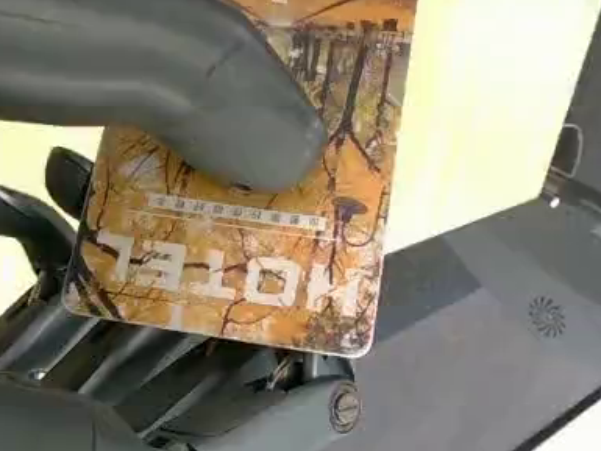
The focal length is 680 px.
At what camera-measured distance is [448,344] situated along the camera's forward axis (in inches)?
97.06

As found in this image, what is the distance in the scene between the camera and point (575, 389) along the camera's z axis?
3619mm

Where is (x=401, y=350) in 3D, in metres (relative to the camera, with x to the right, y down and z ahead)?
(0.345, 0.427, 2.272)

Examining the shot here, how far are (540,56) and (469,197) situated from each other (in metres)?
0.114

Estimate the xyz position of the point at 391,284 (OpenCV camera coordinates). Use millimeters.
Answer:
(276, 183, 2053)

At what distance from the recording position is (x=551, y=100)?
530mm

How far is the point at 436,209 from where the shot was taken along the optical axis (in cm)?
50.7

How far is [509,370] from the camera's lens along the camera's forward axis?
9.675ft

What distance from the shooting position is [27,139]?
0.290 m

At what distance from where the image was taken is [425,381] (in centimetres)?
249.4

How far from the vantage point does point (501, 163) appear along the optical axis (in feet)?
1.734

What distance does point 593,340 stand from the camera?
4.352ft

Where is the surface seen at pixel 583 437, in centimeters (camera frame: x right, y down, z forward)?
(151.1, 113.8, 352.5)
